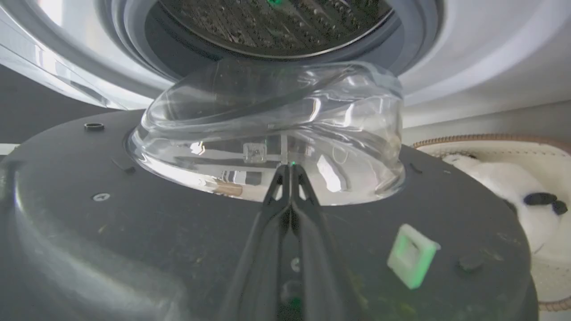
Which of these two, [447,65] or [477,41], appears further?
[447,65]

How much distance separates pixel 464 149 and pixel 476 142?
0.052m

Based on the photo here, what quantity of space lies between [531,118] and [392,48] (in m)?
0.288

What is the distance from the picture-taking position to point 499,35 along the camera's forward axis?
0.626 ft

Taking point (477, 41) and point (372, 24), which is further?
point (372, 24)

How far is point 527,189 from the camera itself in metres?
0.311

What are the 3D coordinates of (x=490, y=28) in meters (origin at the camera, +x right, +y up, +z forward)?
(0.181, 0.114, 0.183)

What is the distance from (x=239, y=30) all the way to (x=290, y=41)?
0.094 metres

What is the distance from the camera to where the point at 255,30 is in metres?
0.400

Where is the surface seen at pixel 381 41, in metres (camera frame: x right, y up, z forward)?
(0.130, 0.157, 0.293)

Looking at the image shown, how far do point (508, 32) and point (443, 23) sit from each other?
59mm

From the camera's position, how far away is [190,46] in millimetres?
313

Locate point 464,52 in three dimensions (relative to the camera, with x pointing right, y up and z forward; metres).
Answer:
(0.192, 0.114, 0.228)

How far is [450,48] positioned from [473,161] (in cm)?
27.9

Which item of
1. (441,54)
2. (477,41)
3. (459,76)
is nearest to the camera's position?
(477,41)

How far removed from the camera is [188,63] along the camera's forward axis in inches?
12.19

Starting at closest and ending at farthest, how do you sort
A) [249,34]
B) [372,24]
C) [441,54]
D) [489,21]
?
1. [489,21]
2. [441,54]
3. [372,24]
4. [249,34]

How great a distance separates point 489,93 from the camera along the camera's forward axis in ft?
0.987

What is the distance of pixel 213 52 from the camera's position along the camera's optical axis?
353 millimetres

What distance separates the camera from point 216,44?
1.164 feet

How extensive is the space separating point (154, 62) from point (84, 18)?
0.073 meters

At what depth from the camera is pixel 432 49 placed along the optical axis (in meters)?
0.231

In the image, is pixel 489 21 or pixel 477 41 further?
pixel 477 41
